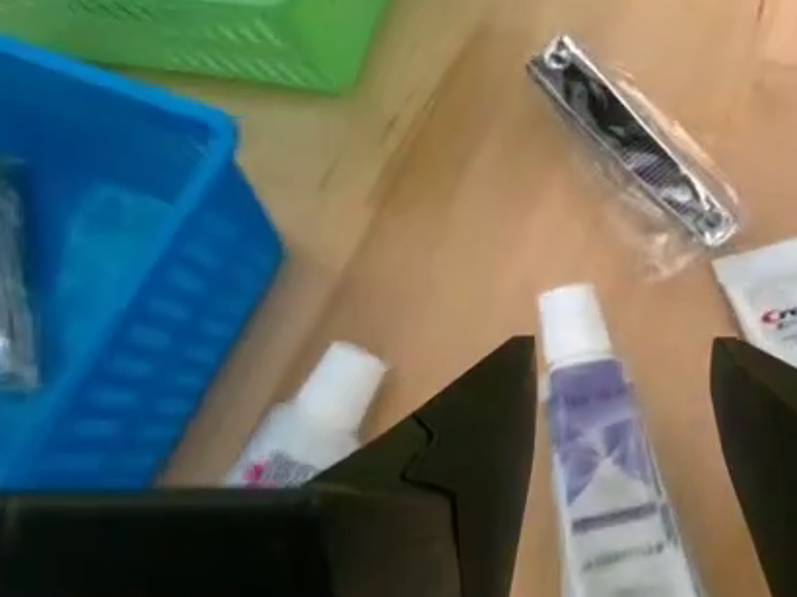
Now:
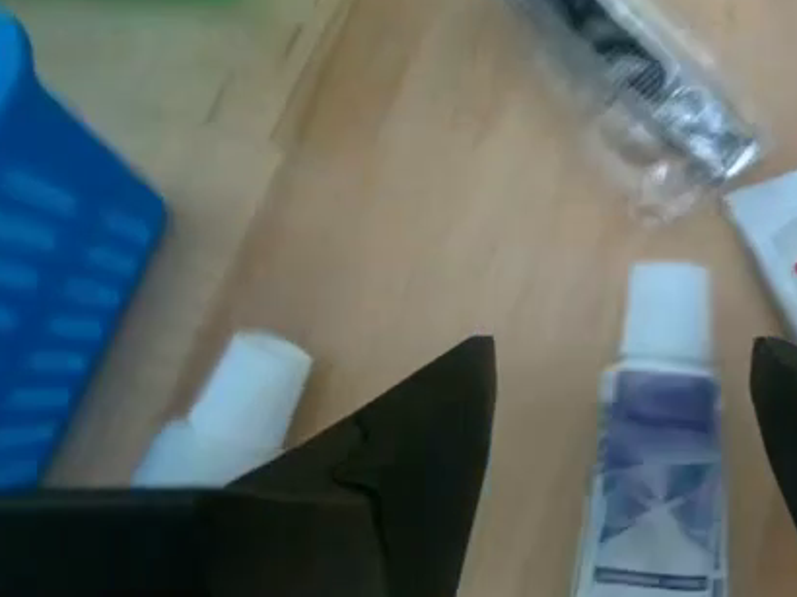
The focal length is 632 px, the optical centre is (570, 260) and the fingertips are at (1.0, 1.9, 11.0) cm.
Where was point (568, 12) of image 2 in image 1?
[595, 118]
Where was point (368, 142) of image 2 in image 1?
[440, 207]
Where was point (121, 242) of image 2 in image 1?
[254, 273]
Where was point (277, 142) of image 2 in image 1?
[370, 205]
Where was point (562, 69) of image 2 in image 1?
[590, 159]
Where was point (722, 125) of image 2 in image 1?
[710, 206]
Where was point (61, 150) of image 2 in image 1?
[234, 207]
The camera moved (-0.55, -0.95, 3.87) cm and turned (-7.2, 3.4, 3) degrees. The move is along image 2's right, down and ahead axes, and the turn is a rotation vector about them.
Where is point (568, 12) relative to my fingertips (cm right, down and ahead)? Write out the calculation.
Match in image 1: (595, 118)
Lens distortion: small
With the camera's turn undone = (595, 118) rotated by (7.2, -3.4, -3) degrees = (548, 32)
Shift in x = 548 − 568 = -20 px
Pixels from centre = 548 − 570 = -22 px
Depth = (focal length × move right − pixels from centre × move ahead) / shift = (632 × (-0.55) − (-22) × 3.87) / (-20) = (-347.6 − (-85.14)) / (-20) = -262.46 / (-20) = 13.1 cm
Right of the camera = (x − centre x) × depth / focal length = (568 − 570) × 13.1 / 632 = 0.0 cm
Down from the camera = (y − centre y) × depth / focal length = (12 − 260) × 13.1 / 632 = -5.1 cm
Offset = (right, down, depth) − fingertips = (0.0, -5.1, 13.1) − (1.0, 1.9, 11.0) = (-1.0, -7.0, 2.1) cm
Between the fingers? no
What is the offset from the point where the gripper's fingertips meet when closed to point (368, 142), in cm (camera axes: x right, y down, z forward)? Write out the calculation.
Match in image 1: (440, 207)
Lens distortion: small
With the camera's turn undone = (440, 207) rotated by (7.2, -3.4, -3) degrees = (393, 133)
Shift in x = 393 − 368 = 25 px
Pixels from centre = 393 − 570 = -177 px
Depth = (focal length × move right − pixels from centre × move ahead) / shift = (632 × (-0.55) − (-177) × 3.87) / 25 = (-347.6 − (-684.99)) / 25 = 337.39 / 25 = 13.5 cm
Right of the camera = (x − centre x) × depth / focal length = (368 − 570) × 13.5 / 632 = -4.3 cm
Down from the camera = (y − centre y) × depth / focal length = (142 − 260) × 13.5 / 632 = -2.5 cm
Offset = (right, down, depth) − fingertips = (-4.3, -2.5, 13.5) − (1.0, 1.9, 11.0) = (-5.3, -4.4, 2.5) cm
Between the fingers? no
